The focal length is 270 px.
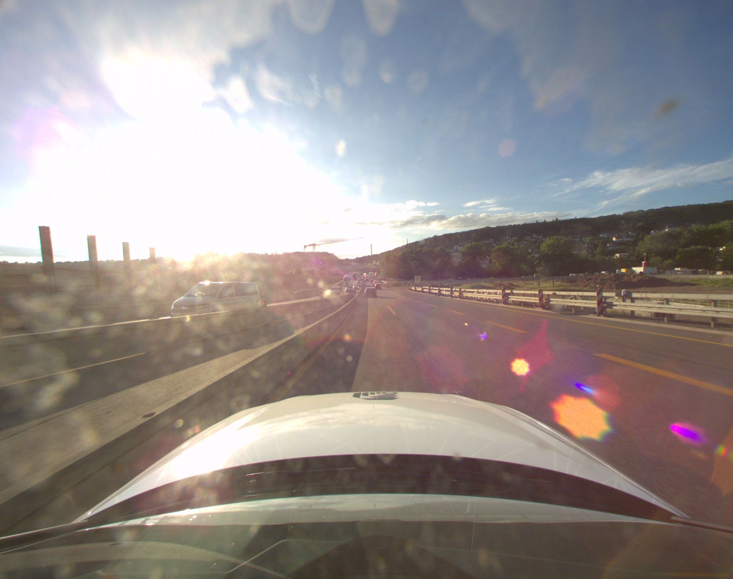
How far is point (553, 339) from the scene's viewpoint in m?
7.63

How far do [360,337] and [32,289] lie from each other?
77.0 feet

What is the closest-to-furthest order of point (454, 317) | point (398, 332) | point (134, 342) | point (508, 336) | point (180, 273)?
1. point (134, 342)
2. point (508, 336)
3. point (398, 332)
4. point (454, 317)
5. point (180, 273)

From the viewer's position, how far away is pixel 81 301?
20764 millimetres

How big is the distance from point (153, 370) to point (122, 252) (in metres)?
26.9

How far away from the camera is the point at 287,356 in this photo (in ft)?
16.9

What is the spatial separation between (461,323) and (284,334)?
7.14 meters

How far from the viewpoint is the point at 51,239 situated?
1895 cm

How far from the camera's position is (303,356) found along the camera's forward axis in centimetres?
595

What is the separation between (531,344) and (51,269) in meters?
28.9

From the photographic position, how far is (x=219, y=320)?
9271 millimetres

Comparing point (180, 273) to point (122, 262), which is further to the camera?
point (180, 273)

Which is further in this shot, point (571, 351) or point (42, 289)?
point (42, 289)

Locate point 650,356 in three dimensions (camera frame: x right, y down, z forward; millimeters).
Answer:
(5769, 1407, 5685)

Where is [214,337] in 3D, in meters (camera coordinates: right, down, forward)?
(-5.27, 1.63, 9.20)

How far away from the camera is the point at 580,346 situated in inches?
266

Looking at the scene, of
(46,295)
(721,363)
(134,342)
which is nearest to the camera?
(721,363)

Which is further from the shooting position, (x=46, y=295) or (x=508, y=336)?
(x=46, y=295)

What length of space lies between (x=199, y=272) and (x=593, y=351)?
40.6 m

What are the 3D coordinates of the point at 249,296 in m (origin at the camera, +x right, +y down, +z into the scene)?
(-6.62, 0.44, 14.90)

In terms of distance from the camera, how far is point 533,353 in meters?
6.17

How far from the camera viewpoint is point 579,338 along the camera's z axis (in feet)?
25.2

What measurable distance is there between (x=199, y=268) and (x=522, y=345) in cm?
4074
